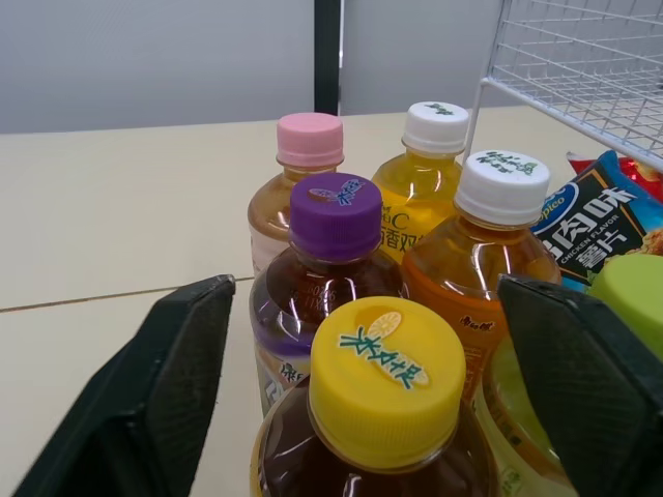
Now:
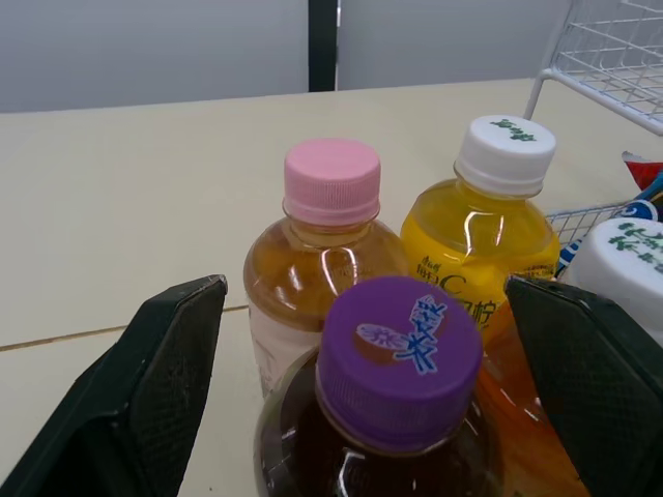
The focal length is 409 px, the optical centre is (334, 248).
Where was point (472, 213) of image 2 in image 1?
[416, 171]
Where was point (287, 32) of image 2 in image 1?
[295, 72]
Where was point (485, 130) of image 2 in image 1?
[419, 109]
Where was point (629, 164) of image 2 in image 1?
[571, 162]
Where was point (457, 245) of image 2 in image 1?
[403, 192]
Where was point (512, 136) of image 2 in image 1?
[437, 112]
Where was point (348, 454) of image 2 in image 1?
moved
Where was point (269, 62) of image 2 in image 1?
[279, 98]
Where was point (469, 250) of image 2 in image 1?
[412, 194]
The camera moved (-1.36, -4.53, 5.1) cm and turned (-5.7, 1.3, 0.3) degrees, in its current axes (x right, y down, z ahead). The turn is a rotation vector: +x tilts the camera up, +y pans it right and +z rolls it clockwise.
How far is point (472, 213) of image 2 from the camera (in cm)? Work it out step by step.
Same point in image 1: (416, 171)
Lens distortion: small
With the camera's turn undone = (416, 171) rotated by (5.7, -1.3, -0.3) degrees = (408, 128)
Parallax in y = 128 - 213 = -85 px
Pixels from centre = 128 - 248 = -120 px
Depth = (focal length * move down - pixels from centre * move ahead) / parallax = (409 * (-4.53) - (-120) * 5.1) / (-85) = (-1852.77 - (-612)) / (-85) = -1240.77 / (-85) = 14.6 cm
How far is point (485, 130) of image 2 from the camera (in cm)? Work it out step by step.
Same point in image 1: (419, 109)
Lens distortion: small
With the camera's turn undone = (419, 109) rotated by (5.7, -1.3, -0.3) degrees = (412, 62)
Parallax in x = 412 - 485 = -73 px
Pixels from centre = 412 - 334 = 78 px
Depth = (focal length * move right - pixels from centre * move ahead) / parallax = (409 * (-1.36) - 78 * 5.1) / (-73) = (-556.24 - 397.8) / (-73) = -954.04 / (-73) = 13.1 cm
